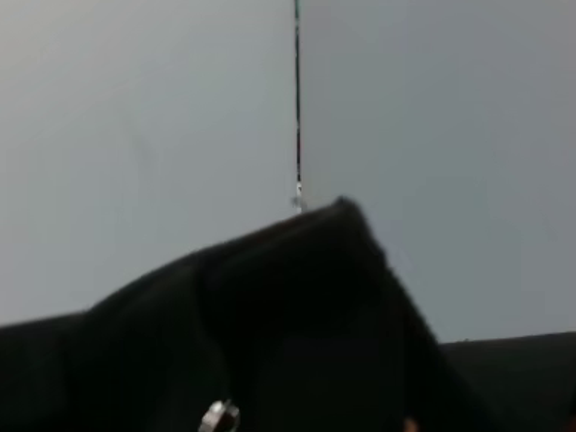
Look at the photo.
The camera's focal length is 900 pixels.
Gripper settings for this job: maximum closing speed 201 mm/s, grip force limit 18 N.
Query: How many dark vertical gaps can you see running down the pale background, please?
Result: Just one
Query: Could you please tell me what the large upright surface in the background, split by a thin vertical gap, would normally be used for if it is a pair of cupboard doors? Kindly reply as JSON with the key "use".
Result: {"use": "closing off a cupboard and giving access to what is stored inside"}
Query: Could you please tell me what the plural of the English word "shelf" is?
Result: Shelves
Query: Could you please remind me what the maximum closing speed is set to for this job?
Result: The maximum closing speed is set to 201 mm/s.
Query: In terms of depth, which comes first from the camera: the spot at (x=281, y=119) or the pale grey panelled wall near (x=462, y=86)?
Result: pale grey panelled wall near (x=462, y=86)
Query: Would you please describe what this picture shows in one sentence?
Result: A blurry black shape with a raised peak fills the lower part of the view, in front of a plain pale grey surface divided by a thin vertical line.
